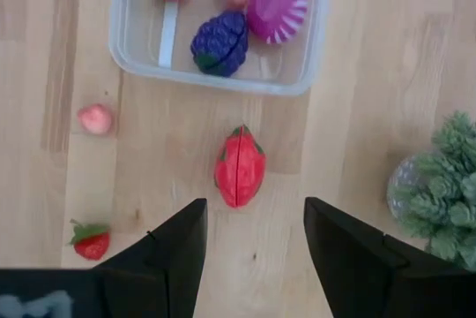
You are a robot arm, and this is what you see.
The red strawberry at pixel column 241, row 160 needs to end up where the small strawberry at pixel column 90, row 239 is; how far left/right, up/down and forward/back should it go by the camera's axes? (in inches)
5 to the left / 3 down / 0 forward
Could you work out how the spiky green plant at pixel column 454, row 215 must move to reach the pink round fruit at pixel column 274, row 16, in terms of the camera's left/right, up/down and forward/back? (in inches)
5 to the left / 6 up / 1 forward
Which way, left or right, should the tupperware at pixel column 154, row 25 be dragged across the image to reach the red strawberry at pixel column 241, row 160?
right
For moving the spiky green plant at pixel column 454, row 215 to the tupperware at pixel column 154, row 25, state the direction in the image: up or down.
up
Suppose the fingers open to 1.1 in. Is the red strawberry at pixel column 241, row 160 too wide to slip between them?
yes
